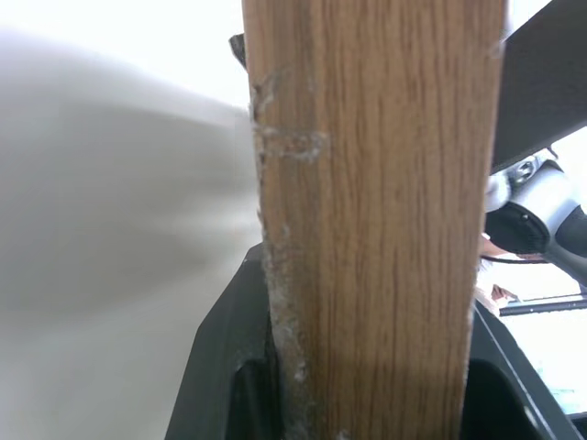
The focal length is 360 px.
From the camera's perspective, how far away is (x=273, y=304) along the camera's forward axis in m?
0.061

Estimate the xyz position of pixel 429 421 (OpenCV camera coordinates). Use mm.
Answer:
(23, 34, 60)

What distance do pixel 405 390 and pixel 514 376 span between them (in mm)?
18

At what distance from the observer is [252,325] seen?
0.065 meters

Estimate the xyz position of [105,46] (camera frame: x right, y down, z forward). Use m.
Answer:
(-0.090, -0.085, 0.172)

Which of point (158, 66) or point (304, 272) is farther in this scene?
point (158, 66)

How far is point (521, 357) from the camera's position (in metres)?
0.063

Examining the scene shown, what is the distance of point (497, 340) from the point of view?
0.214 ft

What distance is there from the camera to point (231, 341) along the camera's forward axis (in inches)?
2.49

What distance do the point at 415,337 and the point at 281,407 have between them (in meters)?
0.027

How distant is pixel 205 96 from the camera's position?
0.226 metres

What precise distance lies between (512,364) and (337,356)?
1.21 inches

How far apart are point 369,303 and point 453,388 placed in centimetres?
2.1

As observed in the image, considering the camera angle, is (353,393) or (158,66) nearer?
(353,393)

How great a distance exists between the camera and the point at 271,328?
65 millimetres

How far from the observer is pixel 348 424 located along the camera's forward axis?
6.1cm

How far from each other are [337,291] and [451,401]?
0.028 meters

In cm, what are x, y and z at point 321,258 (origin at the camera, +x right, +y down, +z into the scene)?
(0.4, 0.6, 5.6)

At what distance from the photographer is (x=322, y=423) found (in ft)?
0.202
